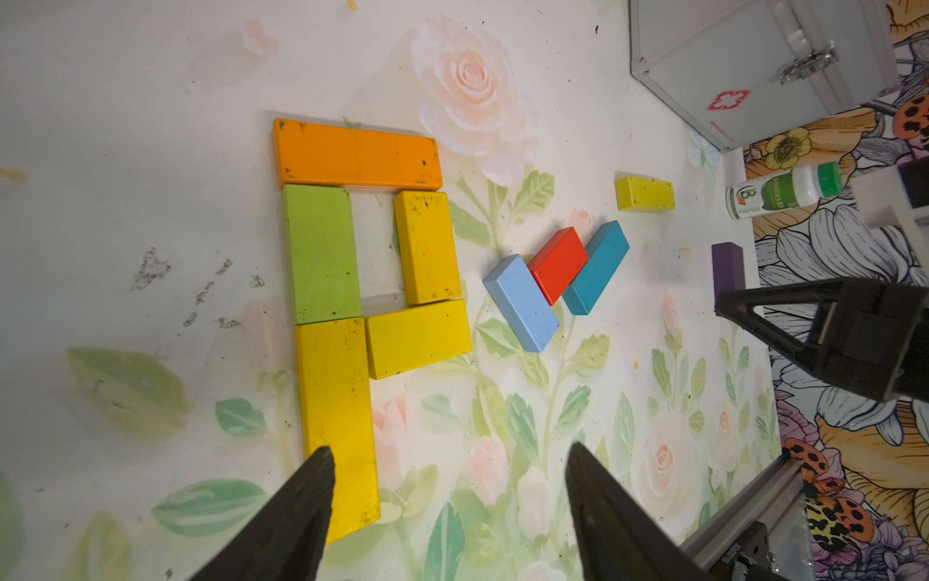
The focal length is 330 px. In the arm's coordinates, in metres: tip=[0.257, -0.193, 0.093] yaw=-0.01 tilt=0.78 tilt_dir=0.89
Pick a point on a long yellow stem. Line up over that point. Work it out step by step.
Long yellow stem: pixel (337, 417)
Where the gripper would land: (374, 409)
Offset right in the image: about -0.017 m
Offset up in the image: about -0.001 m
Image right, in the arm's axes = (cos(yaw), sin(yaw)) = (cos(-0.01), sin(-0.01)) = (1.000, -0.010)
Image up, in the arm's axes = (-sin(yaw), cos(yaw)) = (0.010, 1.000)
Move = offset right * image right + offset up * image up = -0.017 * (1.000, -0.010) + (-0.001) * (0.010, 1.000) = (-0.017, -0.001) m
Goal = tip + move = (0.257, -0.193) + (-0.017, -0.001) = (0.240, -0.194) m
Length of the move = sqrt((-0.017)^2 + (-0.001)^2) = 0.017 m
Lined up before the move (within 0.02 m)? 0.017 < 0.02, so yes
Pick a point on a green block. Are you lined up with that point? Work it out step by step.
Green block: pixel (320, 254)
Where the gripper would land: (374, 409)
Offset right in the image: about -0.028 m
Offset up in the image: about 0.069 m
Image right, in the arm's axes = (cos(yaw), sin(yaw)) = (cos(-0.01), sin(-0.01)) = (1.000, -0.010)
Image up, in the arm's axes = (-sin(yaw), cos(yaw)) = (0.010, 1.000)
Move = offset right * image right + offset up * image up = -0.028 * (1.000, -0.010) + 0.069 * (0.010, 1.000) = (-0.027, 0.069) m
Goal = tip + move = (0.257, -0.193) + (-0.027, 0.069) = (0.230, -0.124) m
Length of the move = sqrt((-0.027)^2 + 0.069^2) = 0.074 m
Lined up (within 0.02 m)? 0.074 >= 0.02, so no
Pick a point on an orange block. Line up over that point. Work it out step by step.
Orange block: pixel (356, 154)
Where the gripper would land: (374, 409)
Offset right in the image: about -0.011 m
Offset up in the image: about 0.119 m
Image right, in the arm's axes = (cos(yaw), sin(yaw)) = (cos(-0.01), sin(-0.01)) = (1.000, -0.010)
Image up, in the arm's axes = (-sin(yaw), cos(yaw)) = (0.010, 1.000)
Move = offset right * image right + offset up * image up = -0.011 * (1.000, -0.010) + 0.119 * (0.010, 1.000) = (-0.010, 0.119) m
Goal = tip + move = (0.257, -0.193) + (-0.010, 0.119) = (0.247, -0.074) m
Length of the move = sqrt((-0.010)^2 + 0.119^2) = 0.119 m
Lined up before the move (within 0.02 m)? 0.119 >= 0.02, so no
